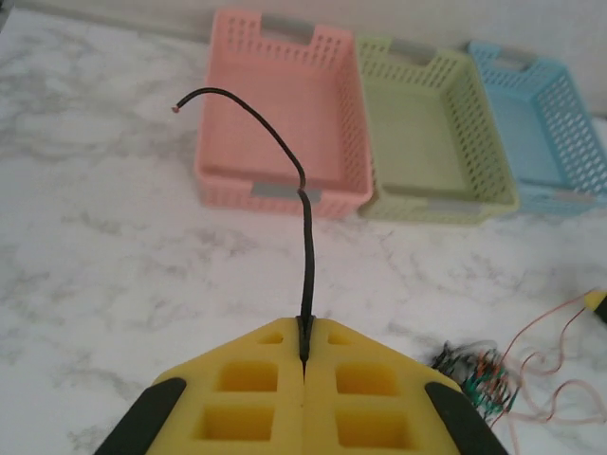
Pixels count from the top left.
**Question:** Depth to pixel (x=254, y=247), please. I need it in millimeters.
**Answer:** Roughly 470 mm

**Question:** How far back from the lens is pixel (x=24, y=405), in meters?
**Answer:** Roughly 0.350 m

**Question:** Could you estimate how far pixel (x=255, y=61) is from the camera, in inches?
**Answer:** Roughly 23.0 in

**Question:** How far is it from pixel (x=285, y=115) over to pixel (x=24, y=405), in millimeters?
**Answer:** Roughly 469 mm

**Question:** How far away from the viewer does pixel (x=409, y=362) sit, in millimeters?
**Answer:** Roughly 71 mm

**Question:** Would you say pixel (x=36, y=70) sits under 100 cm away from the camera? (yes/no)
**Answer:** Yes

